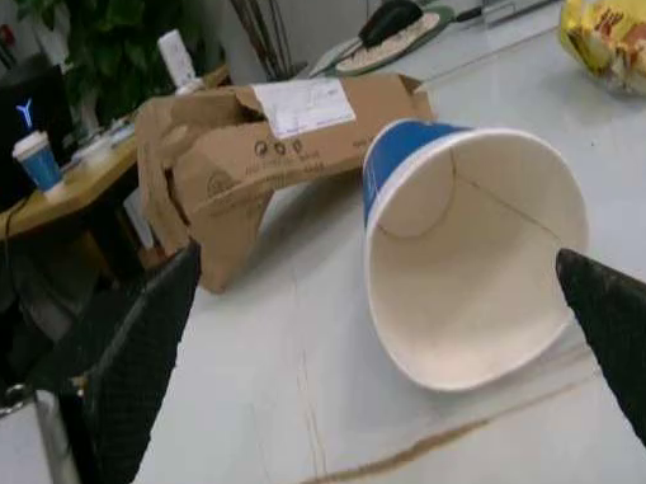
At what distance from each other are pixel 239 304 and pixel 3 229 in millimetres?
1245

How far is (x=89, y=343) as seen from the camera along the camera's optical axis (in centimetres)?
8.1

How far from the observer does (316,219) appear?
1.139ft

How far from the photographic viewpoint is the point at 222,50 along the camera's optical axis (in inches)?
111.73

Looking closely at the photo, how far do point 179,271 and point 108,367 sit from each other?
0.04 metres

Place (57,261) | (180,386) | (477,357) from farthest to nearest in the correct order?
(57,261)
(180,386)
(477,357)

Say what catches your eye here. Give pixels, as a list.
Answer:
- blue-and-white paper cup (471, 248)

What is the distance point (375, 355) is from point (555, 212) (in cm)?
10.0

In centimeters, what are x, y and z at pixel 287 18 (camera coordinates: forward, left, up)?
(256.9, 21.7, 104.3)

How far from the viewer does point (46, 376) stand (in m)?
0.07

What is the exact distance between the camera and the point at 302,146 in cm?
30.6

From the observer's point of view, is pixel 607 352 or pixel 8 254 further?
pixel 8 254

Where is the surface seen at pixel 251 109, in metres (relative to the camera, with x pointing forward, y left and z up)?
(0.307, 0.052, 0.074)

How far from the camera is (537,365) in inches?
6.81

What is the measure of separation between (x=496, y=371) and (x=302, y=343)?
113mm

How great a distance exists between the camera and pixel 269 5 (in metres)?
2.51

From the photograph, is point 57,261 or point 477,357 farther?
point 57,261

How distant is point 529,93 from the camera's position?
348 millimetres
